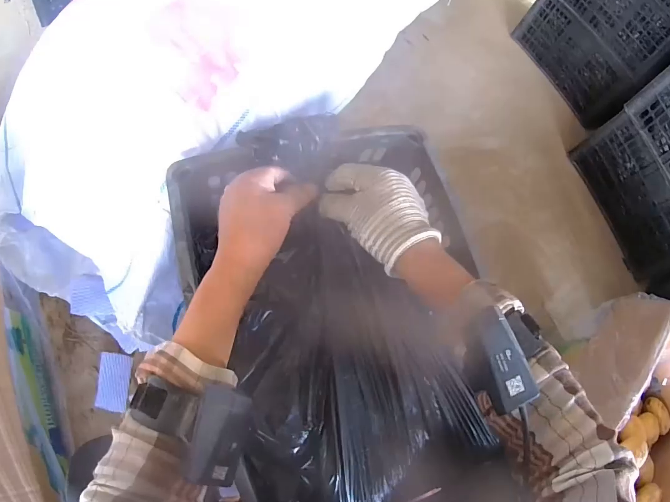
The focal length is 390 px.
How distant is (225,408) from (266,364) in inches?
6.49

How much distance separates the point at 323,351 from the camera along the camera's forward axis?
0.36 meters

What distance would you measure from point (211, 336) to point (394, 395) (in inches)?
7.22

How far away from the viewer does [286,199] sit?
0.33 m

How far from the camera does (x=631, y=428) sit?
49.4cm

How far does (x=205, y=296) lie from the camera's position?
27.8 centimetres

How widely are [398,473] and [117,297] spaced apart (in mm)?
419

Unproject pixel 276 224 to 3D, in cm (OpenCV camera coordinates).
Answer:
(-4.8, -2.2, 31.5)

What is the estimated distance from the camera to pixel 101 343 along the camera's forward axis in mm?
586

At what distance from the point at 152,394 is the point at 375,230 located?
0.21m

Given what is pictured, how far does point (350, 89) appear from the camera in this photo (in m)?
0.68

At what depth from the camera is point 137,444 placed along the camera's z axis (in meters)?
0.21

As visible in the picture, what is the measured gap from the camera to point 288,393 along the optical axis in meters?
0.35

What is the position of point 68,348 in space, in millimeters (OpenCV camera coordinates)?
(-488, 164, 564)

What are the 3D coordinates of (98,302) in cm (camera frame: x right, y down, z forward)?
(-41.7, 8.1, 58.3)

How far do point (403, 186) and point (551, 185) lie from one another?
976mm

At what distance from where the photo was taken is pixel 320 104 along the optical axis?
2.001 feet

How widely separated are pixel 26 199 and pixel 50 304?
0.26 meters
